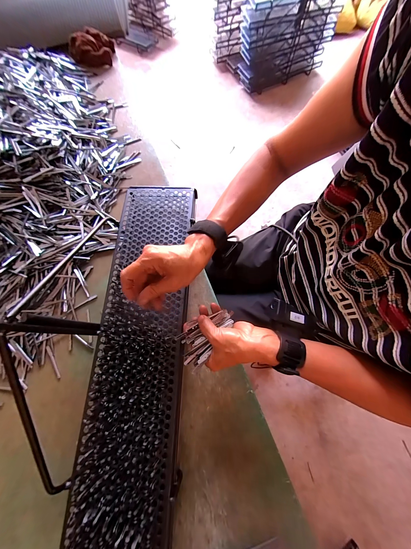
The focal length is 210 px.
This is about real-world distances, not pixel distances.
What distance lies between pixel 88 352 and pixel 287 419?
0.865 metres

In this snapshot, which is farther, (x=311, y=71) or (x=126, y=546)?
(x=311, y=71)

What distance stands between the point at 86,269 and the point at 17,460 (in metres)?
0.362

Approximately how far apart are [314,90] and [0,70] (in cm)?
173.1

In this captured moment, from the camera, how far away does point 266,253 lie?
476mm

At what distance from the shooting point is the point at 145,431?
0.302 meters

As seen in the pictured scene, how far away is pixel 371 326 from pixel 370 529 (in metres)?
1.013

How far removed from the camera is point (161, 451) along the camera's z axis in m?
0.298

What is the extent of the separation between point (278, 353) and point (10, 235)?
552 mm

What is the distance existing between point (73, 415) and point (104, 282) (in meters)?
0.254

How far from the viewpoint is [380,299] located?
22.6 centimetres

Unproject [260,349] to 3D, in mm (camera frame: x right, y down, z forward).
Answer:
(72, 97, 271)

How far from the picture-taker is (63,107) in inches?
21.71

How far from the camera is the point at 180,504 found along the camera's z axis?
1.089ft

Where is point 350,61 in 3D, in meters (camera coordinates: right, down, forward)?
(0.142, -0.208, 0.203)

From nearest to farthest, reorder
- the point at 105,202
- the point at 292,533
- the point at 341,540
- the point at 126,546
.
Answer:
the point at 126,546
the point at 292,533
the point at 105,202
the point at 341,540

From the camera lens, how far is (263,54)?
49.10 inches

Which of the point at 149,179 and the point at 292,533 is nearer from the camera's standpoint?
the point at 292,533

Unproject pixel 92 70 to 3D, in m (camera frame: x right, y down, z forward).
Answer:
(-0.343, -0.619, 0.630)

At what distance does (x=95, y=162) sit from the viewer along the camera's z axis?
0.513 m

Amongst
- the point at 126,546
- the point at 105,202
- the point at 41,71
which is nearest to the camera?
the point at 126,546

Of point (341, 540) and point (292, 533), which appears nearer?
point (292, 533)

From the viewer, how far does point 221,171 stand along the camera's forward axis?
1.248 meters
